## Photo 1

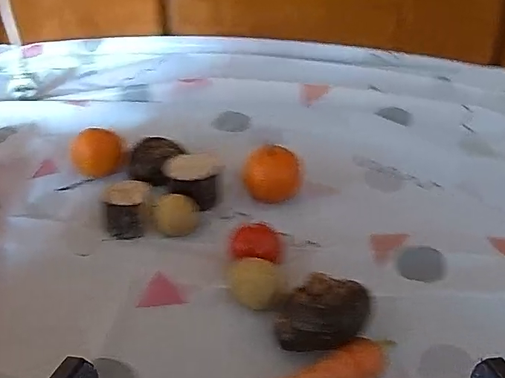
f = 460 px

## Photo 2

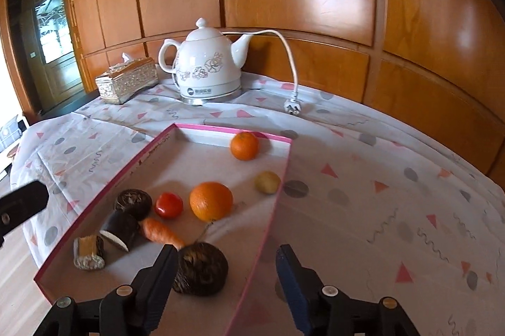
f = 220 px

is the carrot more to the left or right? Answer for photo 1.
right
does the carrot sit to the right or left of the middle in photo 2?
left
